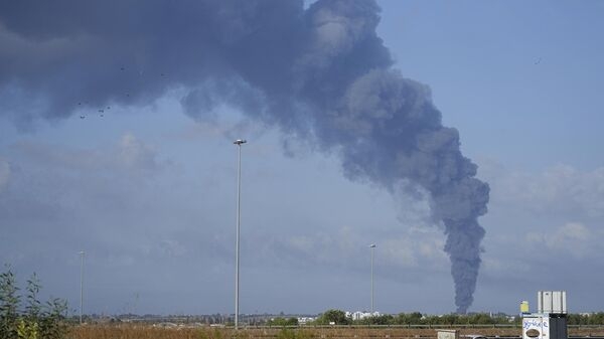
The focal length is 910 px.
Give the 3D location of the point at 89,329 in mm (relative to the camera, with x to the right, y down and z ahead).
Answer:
(-7815, 5875, 33219)

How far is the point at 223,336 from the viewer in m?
29.5

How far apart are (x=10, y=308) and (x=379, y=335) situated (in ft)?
175

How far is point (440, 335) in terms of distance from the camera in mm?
38750

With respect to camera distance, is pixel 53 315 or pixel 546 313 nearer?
pixel 53 315

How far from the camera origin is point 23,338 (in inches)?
731

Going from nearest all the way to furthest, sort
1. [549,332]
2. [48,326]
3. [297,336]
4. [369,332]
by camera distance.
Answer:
[48,326] → [297,336] → [549,332] → [369,332]

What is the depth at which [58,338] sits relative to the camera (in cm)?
2030

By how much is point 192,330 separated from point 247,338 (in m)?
9.12

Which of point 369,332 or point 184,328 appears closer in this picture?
point 184,328

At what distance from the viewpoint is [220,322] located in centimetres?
4769

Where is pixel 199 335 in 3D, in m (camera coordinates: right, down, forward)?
(-3.34, 5.43, 29.61)

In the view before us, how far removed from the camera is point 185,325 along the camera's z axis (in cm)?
3903

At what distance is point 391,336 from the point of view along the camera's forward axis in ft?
228

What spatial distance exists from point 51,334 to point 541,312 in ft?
76.4

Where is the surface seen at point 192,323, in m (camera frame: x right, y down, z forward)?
(-4.91, 6.92, 40.66)

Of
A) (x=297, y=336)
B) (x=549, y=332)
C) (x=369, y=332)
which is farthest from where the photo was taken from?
(x=369, y=332)

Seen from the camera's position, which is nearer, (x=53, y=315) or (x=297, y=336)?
(x=53, y=315)

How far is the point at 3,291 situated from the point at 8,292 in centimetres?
11

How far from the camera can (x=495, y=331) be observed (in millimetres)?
79875

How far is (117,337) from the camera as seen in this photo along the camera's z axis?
108ft

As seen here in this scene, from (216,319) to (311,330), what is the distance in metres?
22.2

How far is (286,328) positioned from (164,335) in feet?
38.4
